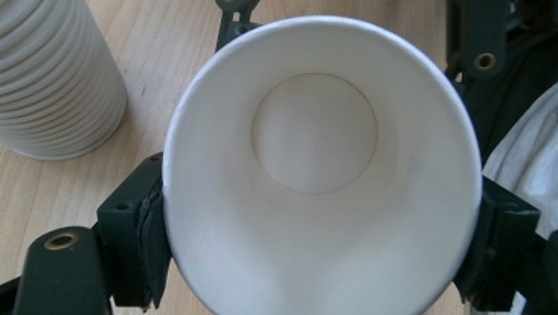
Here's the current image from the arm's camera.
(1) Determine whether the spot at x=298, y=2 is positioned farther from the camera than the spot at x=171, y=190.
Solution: Yep.
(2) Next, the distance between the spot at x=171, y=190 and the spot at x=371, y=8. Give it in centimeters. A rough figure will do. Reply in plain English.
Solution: Looks like 22 cm.
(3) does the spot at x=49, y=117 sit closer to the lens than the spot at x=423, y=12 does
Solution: Yep.
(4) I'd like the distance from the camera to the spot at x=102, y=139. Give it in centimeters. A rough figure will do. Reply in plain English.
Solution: The spot at x=102, y=139 sits about 18 cm away.
